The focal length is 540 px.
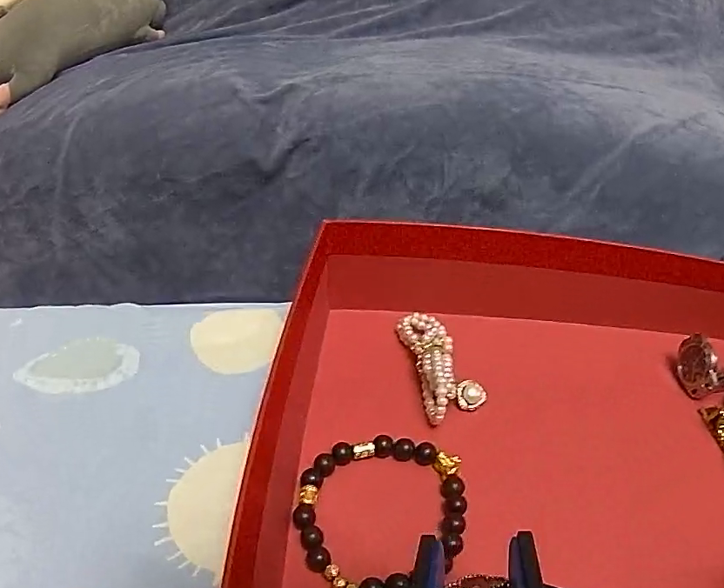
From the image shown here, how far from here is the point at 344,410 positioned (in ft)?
0.70

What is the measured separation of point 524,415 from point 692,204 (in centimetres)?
54.9

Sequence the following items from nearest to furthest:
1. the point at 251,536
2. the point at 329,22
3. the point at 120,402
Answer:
the point at 251,536 < the point at 120,402 < the point at 329,22

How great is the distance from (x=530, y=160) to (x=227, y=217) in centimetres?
38.4

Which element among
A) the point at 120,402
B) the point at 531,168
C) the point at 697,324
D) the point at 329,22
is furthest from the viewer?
the point at 329,22

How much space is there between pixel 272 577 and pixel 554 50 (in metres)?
0.91

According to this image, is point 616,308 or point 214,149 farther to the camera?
point 214,149

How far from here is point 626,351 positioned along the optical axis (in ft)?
0.79

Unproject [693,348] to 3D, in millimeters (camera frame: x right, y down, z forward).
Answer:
(153, 20, 217)

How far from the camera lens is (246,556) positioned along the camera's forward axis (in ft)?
0.41

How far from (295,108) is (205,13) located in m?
0.57

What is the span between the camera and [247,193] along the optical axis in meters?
0.68

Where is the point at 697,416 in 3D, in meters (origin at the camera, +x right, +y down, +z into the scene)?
(0.151, 0.051, 0.206)

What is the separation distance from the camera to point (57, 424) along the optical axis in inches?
8.37

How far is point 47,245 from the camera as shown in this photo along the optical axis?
724mm

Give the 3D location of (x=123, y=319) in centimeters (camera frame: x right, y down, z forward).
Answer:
(-12.8, 0.7, 26.9)

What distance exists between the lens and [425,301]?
0.849 feet

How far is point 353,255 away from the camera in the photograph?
249 millimetres

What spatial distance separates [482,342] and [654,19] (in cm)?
94.4

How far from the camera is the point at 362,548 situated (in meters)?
0.16

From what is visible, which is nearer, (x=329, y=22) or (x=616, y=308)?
(x=616, y=308)

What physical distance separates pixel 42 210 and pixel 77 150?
10.8cm

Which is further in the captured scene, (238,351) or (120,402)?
(238,351)
